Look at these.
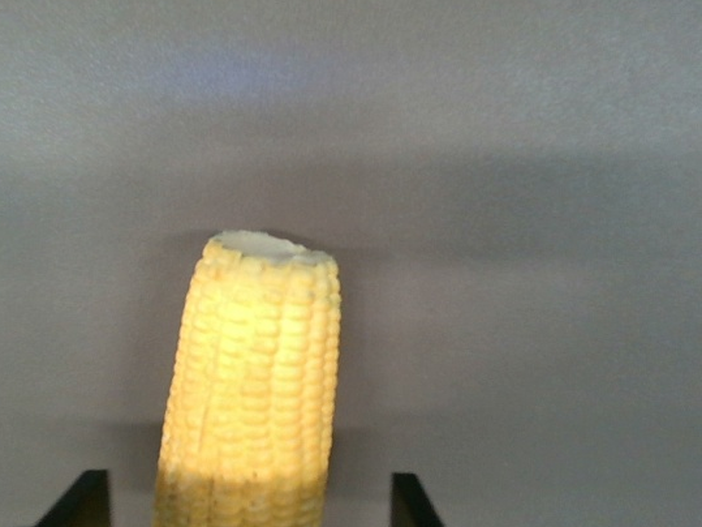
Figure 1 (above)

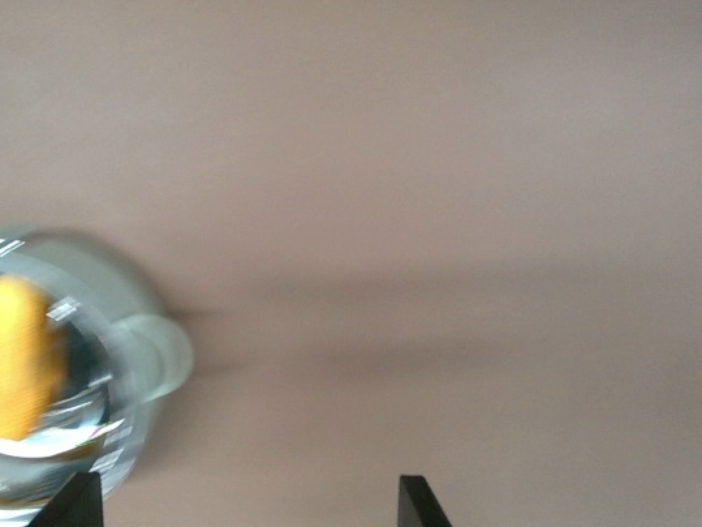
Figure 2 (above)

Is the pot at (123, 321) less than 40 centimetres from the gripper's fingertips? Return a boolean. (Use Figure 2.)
True
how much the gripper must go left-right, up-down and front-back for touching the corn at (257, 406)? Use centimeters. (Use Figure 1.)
0.3 centimetres to the right, 3.8 centimetres up and 3.3 centimetres back from the fingertips.
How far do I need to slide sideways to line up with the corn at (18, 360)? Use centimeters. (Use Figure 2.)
About 22.5 centimetres to the left.
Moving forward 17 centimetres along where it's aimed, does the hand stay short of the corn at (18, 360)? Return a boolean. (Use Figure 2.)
True
